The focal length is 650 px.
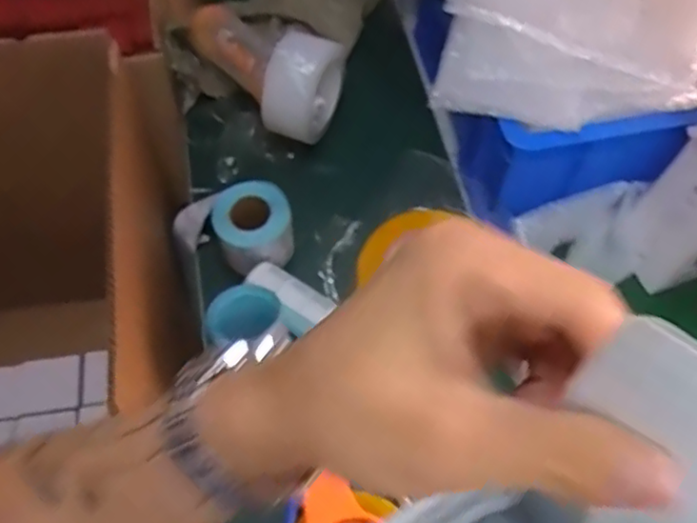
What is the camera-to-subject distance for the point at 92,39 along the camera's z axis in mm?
625

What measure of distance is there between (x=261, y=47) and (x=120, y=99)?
20.9cm

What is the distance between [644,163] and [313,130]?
33.4 cm

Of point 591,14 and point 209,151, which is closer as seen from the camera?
point 591,14

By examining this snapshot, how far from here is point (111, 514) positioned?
0.26m

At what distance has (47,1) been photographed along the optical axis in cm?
121.0

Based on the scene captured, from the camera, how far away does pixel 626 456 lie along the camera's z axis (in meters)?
0.17

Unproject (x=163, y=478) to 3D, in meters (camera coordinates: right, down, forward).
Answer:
(-0.066, 0.077, 0.233)

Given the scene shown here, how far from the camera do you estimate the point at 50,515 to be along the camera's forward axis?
263 mm

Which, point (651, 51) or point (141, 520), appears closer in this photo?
point (141, 520)

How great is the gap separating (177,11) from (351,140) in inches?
11.26

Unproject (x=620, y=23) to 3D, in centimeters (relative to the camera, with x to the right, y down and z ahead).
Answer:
(23.6, -20.7, 57.1)

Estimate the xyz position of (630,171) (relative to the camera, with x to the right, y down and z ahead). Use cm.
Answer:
(26.6, -8.4, 61.9)

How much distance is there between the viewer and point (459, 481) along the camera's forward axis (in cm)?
17.4

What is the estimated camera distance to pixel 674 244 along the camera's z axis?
609 millimetres

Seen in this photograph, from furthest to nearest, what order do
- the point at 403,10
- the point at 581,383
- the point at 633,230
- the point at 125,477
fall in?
1. the point at 403,10
2. the point at 633,230
3. the point at 125,477
4. the point at 581,383

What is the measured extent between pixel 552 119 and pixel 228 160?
0.35 meters

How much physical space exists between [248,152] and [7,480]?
517 mm

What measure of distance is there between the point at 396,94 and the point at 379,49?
60 mm

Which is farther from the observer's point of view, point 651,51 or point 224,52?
point 224,52

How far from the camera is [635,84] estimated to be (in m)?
0.56

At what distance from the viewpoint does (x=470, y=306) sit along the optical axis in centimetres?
18.6

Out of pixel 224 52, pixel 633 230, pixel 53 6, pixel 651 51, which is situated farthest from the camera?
pixel 53 6
